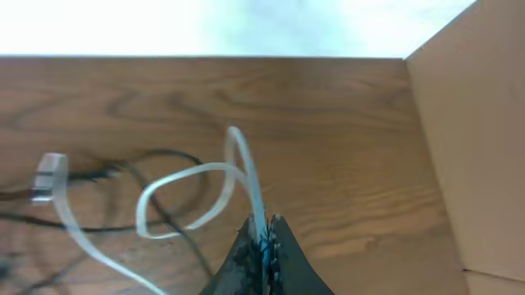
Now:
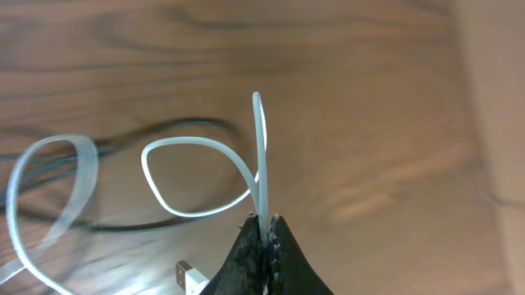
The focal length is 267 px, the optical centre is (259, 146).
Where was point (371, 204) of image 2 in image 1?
[344, 250]
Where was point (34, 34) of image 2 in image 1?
[131, 98]
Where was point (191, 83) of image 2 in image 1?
[219, 138]
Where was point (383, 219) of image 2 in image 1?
[355, 265]
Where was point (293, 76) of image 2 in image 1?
[289, 143]
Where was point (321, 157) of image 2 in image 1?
[305, 204]
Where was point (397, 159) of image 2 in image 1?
[369, 216]
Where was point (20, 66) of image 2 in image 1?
[119, 116]
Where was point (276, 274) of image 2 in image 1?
on the gripper
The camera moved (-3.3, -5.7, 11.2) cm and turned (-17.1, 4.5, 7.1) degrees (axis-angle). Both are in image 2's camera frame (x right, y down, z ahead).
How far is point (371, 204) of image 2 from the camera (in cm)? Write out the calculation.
Match in image 1: (344, 250)
Lens distortion: small
Corrected for the turn = (344, 250) rotated by (17.1, -4.5, -7.1) degrees = (323, 156)
Shift in x = 323 − 371 = -48 px
Pixels from centre = 323 − 259 = 64 px
Depth = (focal length × move right − pixels from centre × move ahead) ÷ shift = (267 × (-3.3) − 64 × 11.2) ÷ (-48) = (-881.1 − 716.8) ÷ (-48) = -1597.9 ÷ (-48) = 33.3 cm
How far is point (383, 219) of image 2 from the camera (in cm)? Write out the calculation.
Match in image 1: (355, 265)
Lens distortion: small
Corrected for the turn = (355, 265) rotated by (17.1, -4.5, -7.1) degrees = (334, 167)
Shift in y = 167 − 219 = -52 px
Pixels from centre = 167 − 146 = 21 px
Depth = (focal length × move down − pixels from centre × move ahead) ÷ shift = (267 × (-5.7) − 21 × 11.2) ÷ (-52) = (-1521.9 − 235.2) ÷ (-52) = -1757.1 ÷ (-52) = 33.8 cm
